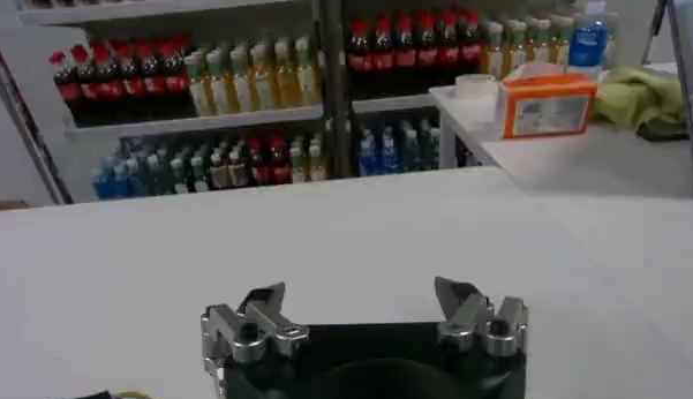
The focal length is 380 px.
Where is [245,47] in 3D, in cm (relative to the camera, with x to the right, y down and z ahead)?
(-34.5, -51.4, 131.3)

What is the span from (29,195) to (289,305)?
246.9cm

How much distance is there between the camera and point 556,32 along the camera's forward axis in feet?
4.017

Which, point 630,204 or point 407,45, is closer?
point 630,204

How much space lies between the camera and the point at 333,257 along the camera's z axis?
42.5cm

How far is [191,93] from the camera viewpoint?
1.306 meters

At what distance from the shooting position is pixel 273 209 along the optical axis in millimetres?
538

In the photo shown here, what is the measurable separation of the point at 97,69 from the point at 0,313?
3.680 feet

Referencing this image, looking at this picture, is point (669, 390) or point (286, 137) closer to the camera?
point (669, 390)

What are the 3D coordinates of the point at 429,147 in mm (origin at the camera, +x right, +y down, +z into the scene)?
(294, -185, 1356)

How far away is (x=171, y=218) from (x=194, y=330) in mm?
241

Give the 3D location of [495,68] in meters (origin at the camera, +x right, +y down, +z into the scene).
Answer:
(0.490, -0.430, 1.257)

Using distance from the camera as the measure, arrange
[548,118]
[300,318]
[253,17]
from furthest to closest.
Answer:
[253,17]
[548,118]
[300,318]

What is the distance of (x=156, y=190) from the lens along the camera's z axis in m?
1.424

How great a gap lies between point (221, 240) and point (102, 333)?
0.163 meters

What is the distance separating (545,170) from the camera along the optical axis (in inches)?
22.50

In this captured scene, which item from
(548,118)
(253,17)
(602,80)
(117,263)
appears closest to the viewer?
(117,263)

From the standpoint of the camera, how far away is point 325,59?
1147 mm

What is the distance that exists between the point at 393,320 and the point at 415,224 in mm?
161

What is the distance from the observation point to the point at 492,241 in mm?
425

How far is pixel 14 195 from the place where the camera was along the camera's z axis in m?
2.139

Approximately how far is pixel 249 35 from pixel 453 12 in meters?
0.759

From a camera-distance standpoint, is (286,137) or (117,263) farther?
(286,137)
